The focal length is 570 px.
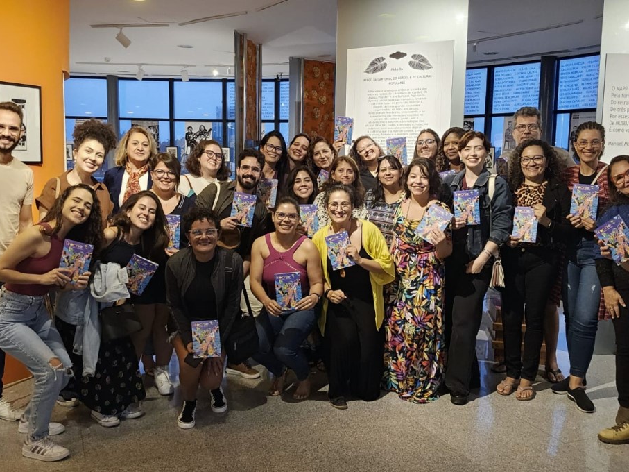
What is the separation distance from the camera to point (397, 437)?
324 centimetres

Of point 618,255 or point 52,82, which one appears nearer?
point 618,255

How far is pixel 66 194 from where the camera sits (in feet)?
9.71

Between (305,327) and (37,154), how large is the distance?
2.25 m

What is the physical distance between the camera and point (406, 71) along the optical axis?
211 inches

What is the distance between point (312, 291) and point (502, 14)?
6.01 meters

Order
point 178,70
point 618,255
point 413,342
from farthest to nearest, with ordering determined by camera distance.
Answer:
1. point 178,70
2. point 413,342
3. point 618,255

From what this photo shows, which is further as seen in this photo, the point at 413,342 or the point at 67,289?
the point at 413,342

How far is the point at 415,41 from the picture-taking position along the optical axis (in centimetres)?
534

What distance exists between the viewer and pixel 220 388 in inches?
147

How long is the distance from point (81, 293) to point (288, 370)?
165cm

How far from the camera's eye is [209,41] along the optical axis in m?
9.89

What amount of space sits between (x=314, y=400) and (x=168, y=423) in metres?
0.96

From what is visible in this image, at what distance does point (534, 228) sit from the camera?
3436 mm

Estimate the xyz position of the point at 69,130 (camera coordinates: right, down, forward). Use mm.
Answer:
(-6608, -2828, 15339)

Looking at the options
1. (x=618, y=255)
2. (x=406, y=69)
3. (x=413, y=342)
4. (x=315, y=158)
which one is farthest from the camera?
(x=406, y=69)

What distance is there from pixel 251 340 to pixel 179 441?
2.29 feet

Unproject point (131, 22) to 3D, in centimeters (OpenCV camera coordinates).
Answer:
(-271, -316, 844)

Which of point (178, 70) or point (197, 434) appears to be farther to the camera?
point (178, 70)

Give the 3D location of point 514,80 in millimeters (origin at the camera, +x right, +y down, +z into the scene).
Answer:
(3989, -3110, 11411)

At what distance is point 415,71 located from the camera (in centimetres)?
532

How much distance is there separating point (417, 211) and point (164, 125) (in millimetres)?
12508

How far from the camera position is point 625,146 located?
15.8 feet
